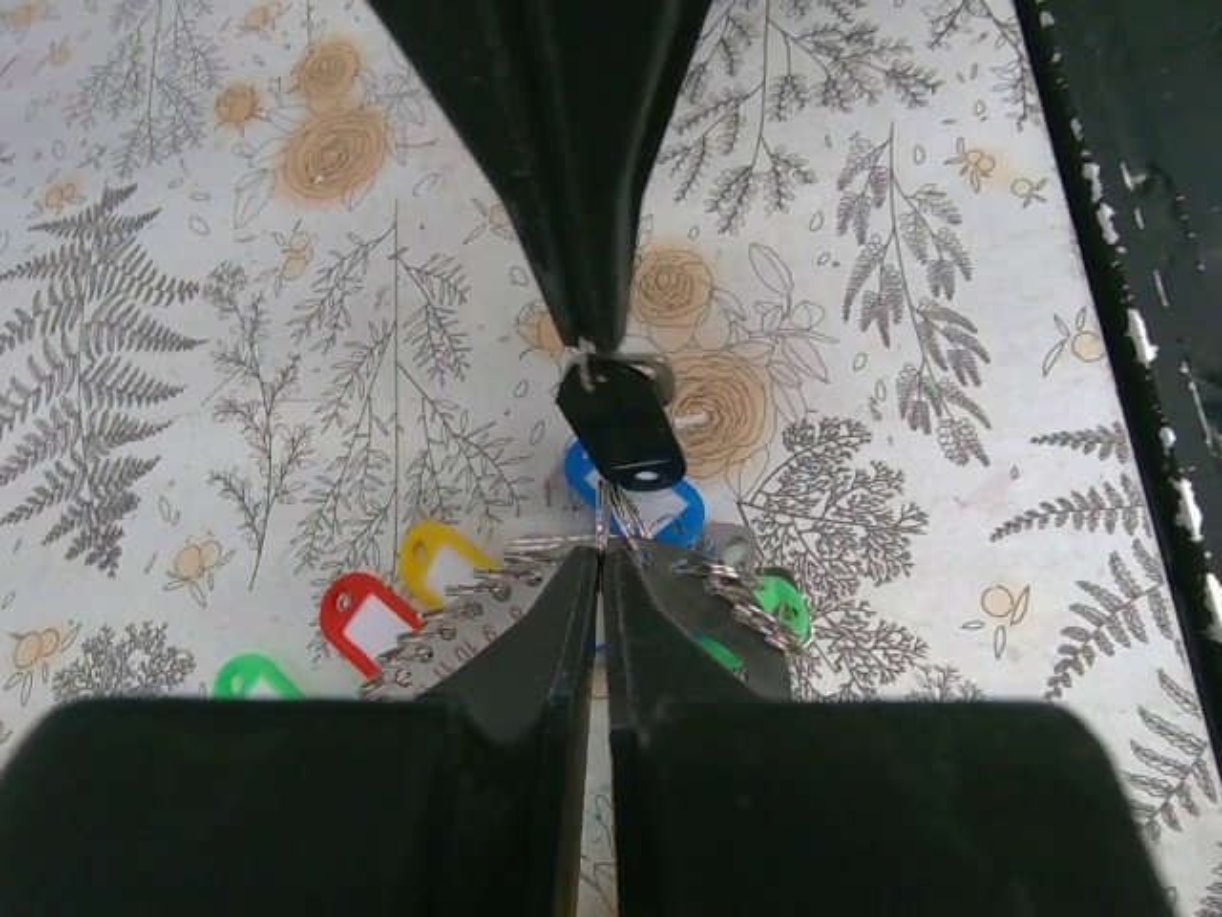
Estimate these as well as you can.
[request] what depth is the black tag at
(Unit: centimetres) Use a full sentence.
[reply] The estimated depth of the black tag from the camera is 15.5 centimetres.
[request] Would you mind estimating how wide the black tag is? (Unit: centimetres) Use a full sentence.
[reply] To grasp the black tag, the gripper must open about 1.8 centimetres.
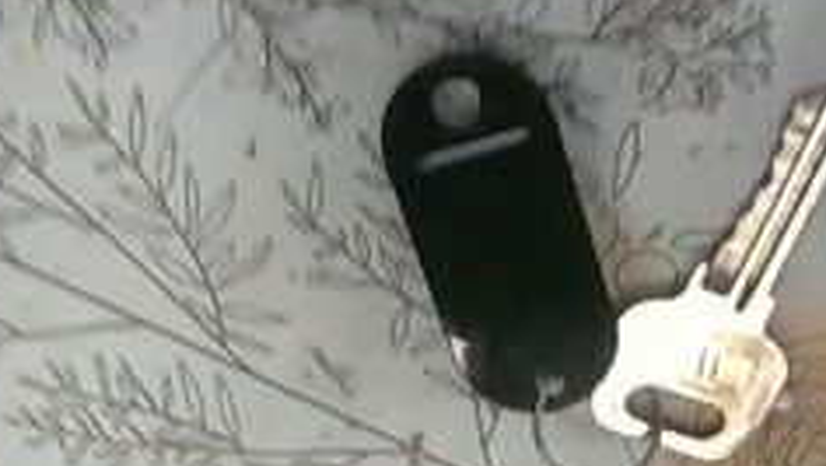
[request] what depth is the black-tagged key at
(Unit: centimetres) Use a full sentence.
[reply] The estimated depth of the black-tagged key from the camera is 16.6 centimetres.
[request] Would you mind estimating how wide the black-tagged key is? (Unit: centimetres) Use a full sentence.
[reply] To grasp the black-tagged key, the gripper must open about 2.0 centimetres.
